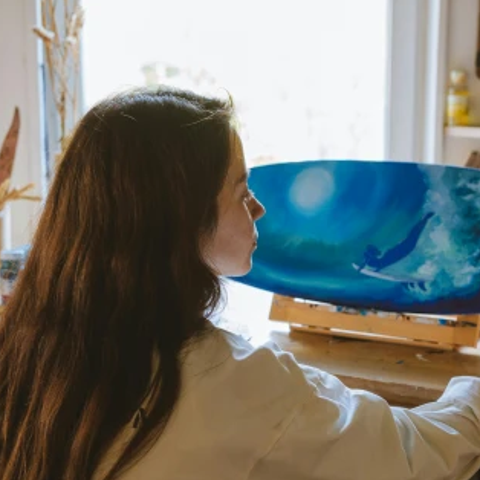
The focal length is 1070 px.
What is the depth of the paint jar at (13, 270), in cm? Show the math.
Edges: (25, 245), (2, 304)
Actual size ≈ 10.6 cm
Apparent size = sqrt((25 - 2)^2 + (304 - 245)^2) = 63 px
Distance from the camera = focal length * actual size / apparent size = 1070 * 10.6 / 63 = 180.0 cm
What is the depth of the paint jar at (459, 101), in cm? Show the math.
Edges: (458, 69), (458, 126)
Actual size ≈ 12.0 cm
Apparent size = 126 - 69 = 57 px
Distance from the camera = focal length * actual size / apparent size = 1070 * 12.0 / 57 = 225.3 cm
